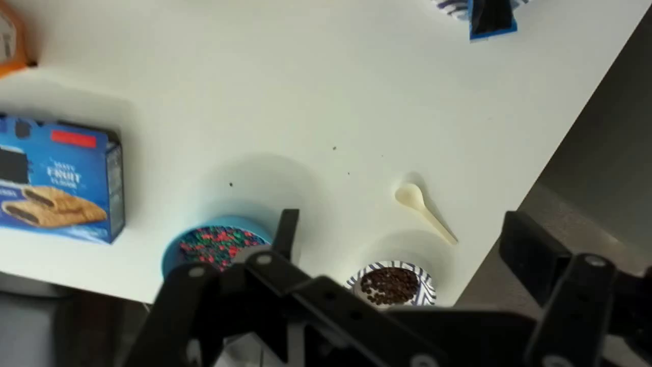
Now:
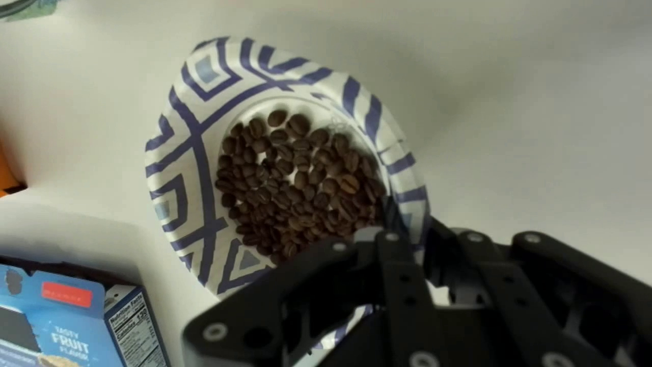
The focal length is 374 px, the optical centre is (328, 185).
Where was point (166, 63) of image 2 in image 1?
[184, 9]
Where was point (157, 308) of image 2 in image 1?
[126, 162]
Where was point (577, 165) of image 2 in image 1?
[361, 91]
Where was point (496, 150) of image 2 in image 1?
[335, 81]
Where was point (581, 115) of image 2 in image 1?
[364, 72]
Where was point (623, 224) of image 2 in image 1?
[374, 117]
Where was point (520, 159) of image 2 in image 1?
[343, 87]
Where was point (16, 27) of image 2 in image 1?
out of view
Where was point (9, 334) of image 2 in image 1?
[3, 170]
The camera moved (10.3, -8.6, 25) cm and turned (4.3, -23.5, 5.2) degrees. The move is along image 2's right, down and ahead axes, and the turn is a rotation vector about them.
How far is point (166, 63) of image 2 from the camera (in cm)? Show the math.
In image 1: (184, 9)
Lens distortion: small
Without the rotation = (184, 9) rotated by (-4.3, 23.5, -5.2) degrees = (333, 59)
Parallax in x = 333 - 166 = 167 px
Pixels from centre = 333 - 328 = 5 px
Depth = (focal length * move right - pixels from centre * move ahead) / parallax = (374 * 10.3 - 5 * 25) / 167 = (3852.2 - 125) / 167 = 3727.2 / 167 = 22.3 cm
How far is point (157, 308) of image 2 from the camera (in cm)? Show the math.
In image 1: (126, 162)
Lens distortion: small
Without the rotation = (126, 162) rotated by (-4.3, 23.5, -5.2) degrees = (296, 201)
Parallax in x = 296 - 157 = 139 px
Pixels from centre = 296 - 328 = -32 px
Depth = (focal length * move right - pixels from centre * move ahead) / parallax = (374 * 10.3 - (-32) * 25) / 139 = (3852.2 - (-800)) / 139 = 4652.2 / 139 = 33.5 cm
